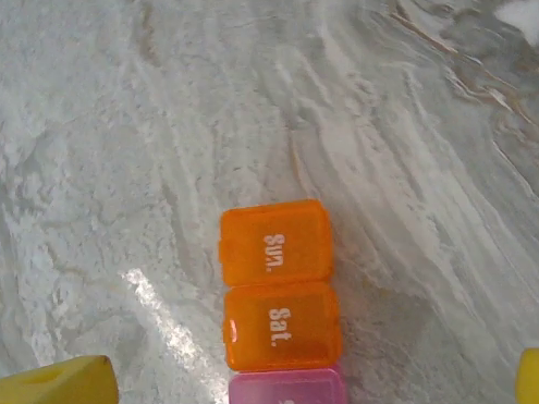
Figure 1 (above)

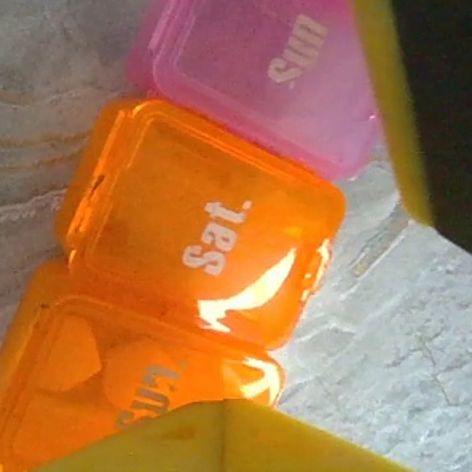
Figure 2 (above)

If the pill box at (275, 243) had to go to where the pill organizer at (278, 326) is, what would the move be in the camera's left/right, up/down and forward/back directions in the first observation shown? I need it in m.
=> right by 0.002m, down by 0.028m, back by 0.006m
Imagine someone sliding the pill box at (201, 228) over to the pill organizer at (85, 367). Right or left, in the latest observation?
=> left
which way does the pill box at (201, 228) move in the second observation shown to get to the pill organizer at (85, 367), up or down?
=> down
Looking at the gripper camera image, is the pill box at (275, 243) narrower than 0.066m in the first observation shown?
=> yes
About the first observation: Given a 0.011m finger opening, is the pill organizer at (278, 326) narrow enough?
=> no
